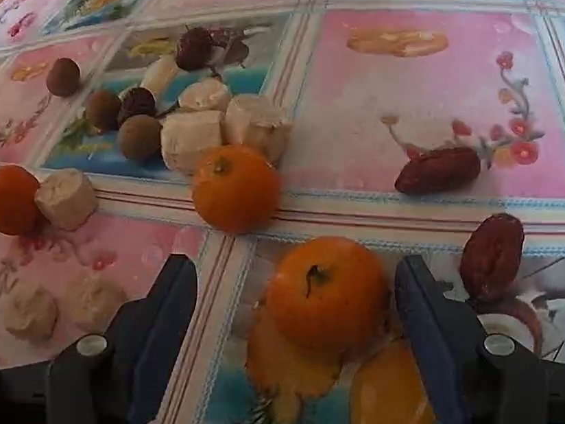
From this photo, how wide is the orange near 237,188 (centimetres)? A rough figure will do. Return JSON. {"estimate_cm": 3}
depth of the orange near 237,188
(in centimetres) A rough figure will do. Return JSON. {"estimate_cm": 14}
